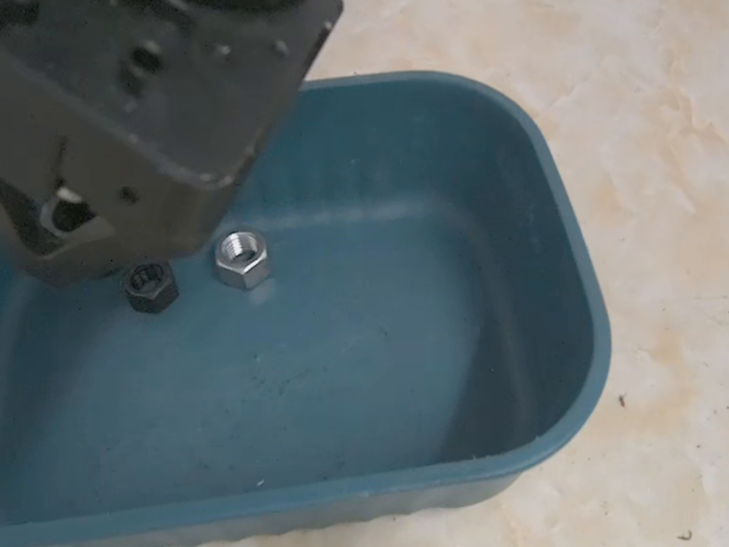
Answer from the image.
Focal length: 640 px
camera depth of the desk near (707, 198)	31.1 centimeters
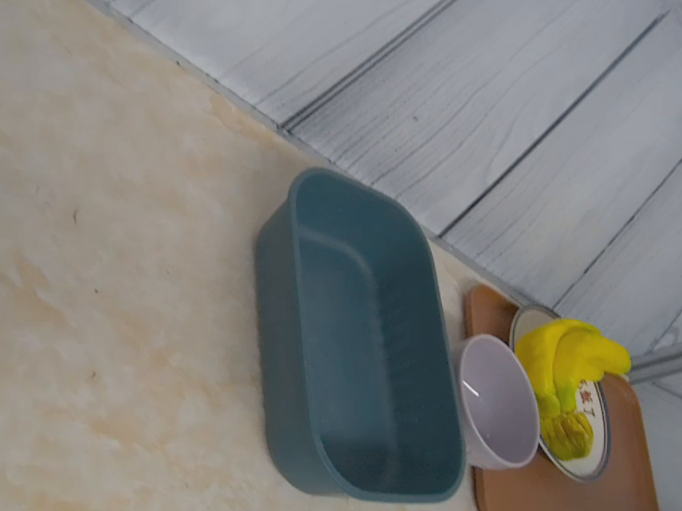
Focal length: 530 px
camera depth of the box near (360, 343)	50.6 centimeters
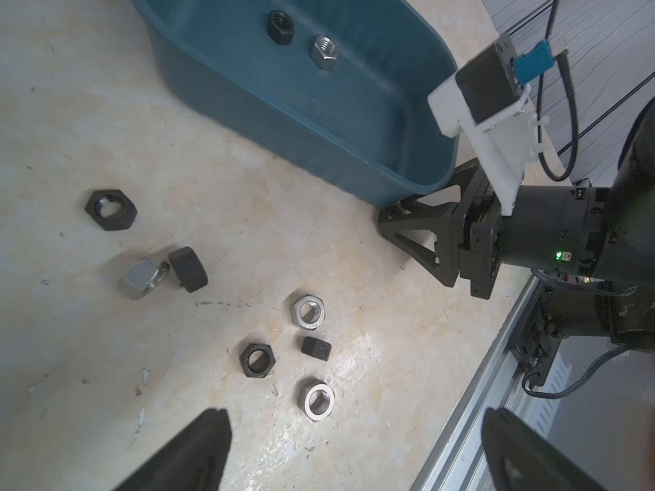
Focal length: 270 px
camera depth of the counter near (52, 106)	17.7 centimeters
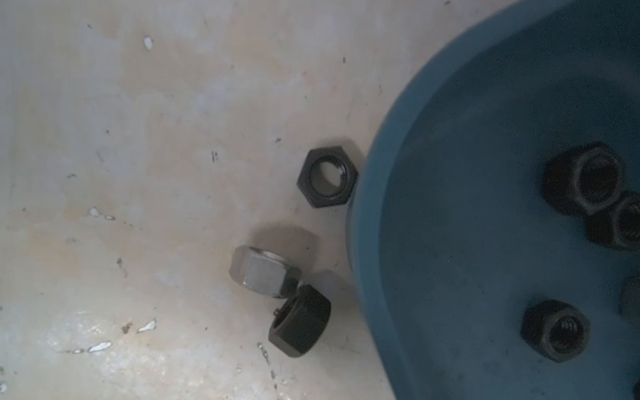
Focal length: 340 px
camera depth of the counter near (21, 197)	12.9 centimeters
